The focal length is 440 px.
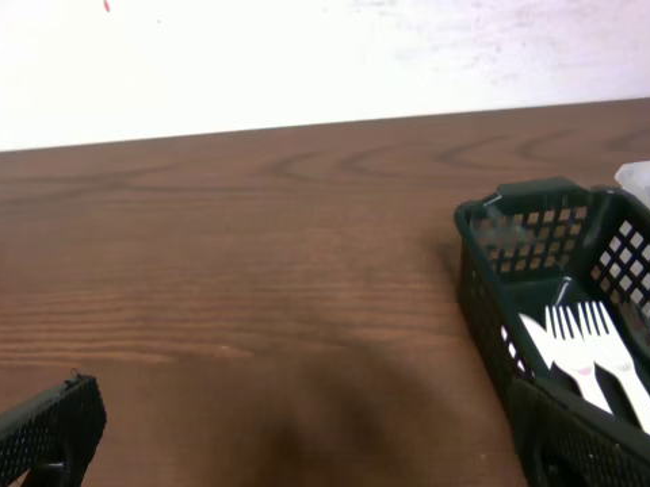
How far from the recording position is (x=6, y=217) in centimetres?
47.5

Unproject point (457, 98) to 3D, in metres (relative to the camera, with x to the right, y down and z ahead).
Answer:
(0.169, -0.188, 0.577)

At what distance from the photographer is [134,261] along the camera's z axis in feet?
1.364

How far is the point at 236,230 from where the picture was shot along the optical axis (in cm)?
44.2

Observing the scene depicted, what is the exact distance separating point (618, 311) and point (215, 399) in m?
0.299

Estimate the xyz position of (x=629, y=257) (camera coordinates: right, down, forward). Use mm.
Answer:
(213, 10, 318)

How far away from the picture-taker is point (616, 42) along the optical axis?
1.783 feet

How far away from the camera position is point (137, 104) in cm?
55.3

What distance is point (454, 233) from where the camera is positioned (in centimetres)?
42.4

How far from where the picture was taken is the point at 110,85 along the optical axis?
53.3cm

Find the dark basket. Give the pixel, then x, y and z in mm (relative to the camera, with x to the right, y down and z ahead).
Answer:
(501, 292), at (103, 29, 263)

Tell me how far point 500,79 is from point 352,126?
0.193m

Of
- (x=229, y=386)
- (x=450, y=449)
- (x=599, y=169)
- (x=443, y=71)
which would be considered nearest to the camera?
(x=450, y=449)

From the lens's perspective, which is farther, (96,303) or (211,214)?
(211,214)

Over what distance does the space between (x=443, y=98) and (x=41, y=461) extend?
58.5 cm

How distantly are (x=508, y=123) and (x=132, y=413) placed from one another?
0.525 metres

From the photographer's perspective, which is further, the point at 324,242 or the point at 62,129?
the point at 62,129

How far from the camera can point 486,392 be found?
308mm
